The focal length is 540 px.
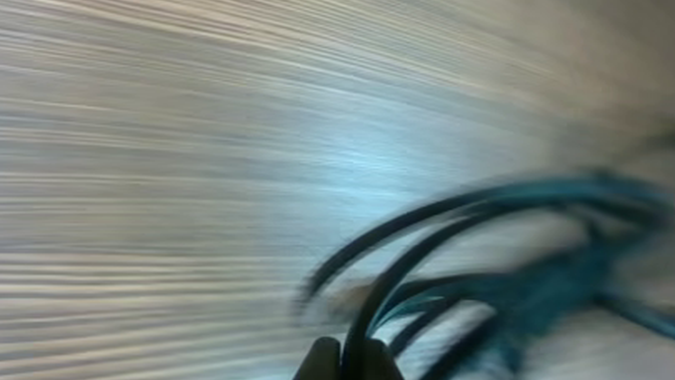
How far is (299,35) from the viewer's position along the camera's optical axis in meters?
0.332

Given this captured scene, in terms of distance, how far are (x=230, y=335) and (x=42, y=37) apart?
7.72 inches

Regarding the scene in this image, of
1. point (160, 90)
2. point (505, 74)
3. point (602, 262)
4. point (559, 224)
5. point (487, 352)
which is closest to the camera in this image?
point (160, 90)

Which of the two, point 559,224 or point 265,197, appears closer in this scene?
point 265,197

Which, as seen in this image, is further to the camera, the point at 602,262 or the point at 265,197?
the point at 602,262

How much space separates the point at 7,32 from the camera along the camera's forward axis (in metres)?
0.250

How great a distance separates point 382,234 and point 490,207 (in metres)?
0.118

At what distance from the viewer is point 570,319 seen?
0.557 m

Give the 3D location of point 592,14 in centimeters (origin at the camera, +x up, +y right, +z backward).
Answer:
(16.6, 24.1, -49.6)

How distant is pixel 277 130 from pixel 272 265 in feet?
0.281

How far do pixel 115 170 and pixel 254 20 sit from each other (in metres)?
0.115

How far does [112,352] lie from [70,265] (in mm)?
55

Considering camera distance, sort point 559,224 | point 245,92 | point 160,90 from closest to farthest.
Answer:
point 160,90 → point 245,92 → point 559,224

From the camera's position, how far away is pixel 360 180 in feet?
1.234

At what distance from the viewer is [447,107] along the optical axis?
41.1cm

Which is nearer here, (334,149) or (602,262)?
(334,149)

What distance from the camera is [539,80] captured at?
18.40 inches

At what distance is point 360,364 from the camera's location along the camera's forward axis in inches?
3.23

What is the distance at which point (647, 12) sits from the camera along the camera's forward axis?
21.64 inches

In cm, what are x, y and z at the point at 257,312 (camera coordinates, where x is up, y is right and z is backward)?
(-7.7, -5.0, -34.7)

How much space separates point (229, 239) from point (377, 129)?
0.127 meters

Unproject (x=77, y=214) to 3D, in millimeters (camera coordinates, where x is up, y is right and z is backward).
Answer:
(-12, -132, -279)

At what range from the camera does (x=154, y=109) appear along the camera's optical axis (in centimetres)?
29.1
